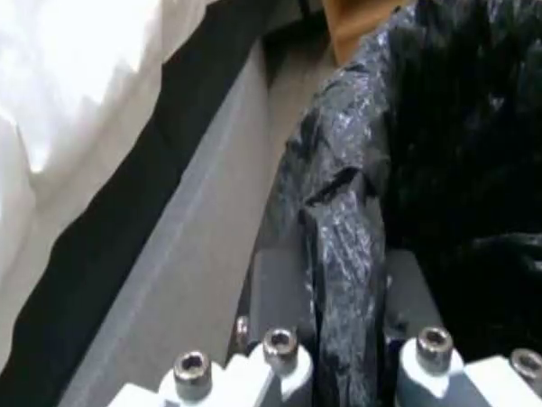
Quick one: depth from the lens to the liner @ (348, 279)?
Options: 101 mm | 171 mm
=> 101 mm
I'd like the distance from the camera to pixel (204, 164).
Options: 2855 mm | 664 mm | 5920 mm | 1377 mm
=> 664 mm
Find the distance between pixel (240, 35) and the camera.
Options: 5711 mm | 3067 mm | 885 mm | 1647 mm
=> 885 mm
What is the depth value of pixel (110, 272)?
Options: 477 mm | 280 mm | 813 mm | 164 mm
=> 477 mm
